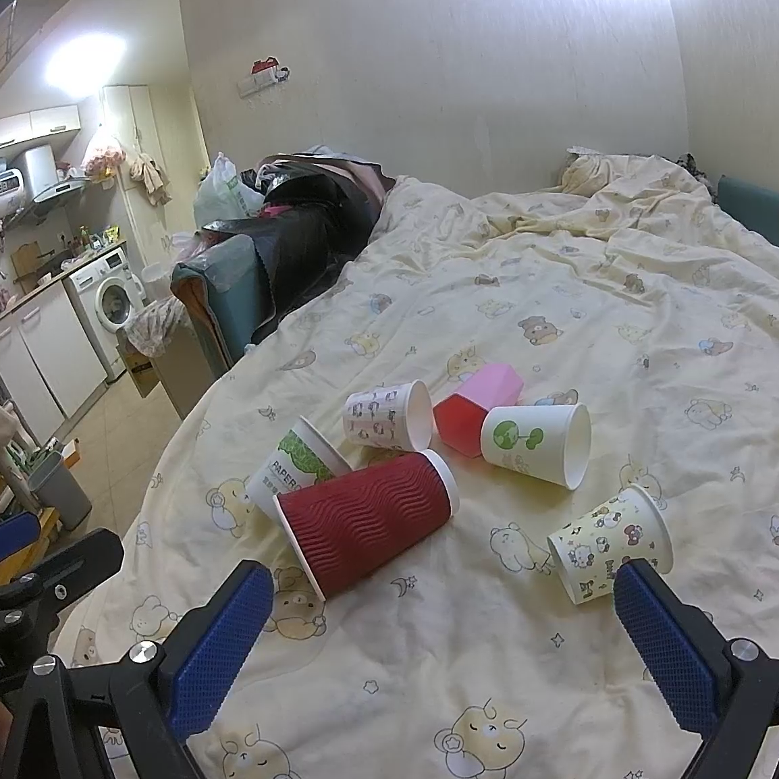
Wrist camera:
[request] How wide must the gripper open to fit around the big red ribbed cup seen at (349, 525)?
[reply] roughly 7.0 cm
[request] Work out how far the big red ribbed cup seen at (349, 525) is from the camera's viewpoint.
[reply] roughly 27.9 cm
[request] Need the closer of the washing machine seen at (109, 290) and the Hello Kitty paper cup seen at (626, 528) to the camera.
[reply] the Hello Kitty paper cup
